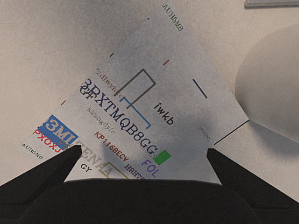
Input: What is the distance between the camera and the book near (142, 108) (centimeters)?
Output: 11.9 centimeters
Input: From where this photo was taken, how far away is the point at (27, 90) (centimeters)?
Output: 12.1 centimeters
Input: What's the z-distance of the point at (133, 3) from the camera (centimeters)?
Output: 10.5 centimeters
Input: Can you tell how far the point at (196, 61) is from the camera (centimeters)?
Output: 10.9 centimeters
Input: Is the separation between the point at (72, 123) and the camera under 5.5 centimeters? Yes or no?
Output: No
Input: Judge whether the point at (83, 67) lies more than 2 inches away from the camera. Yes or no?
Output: Yes
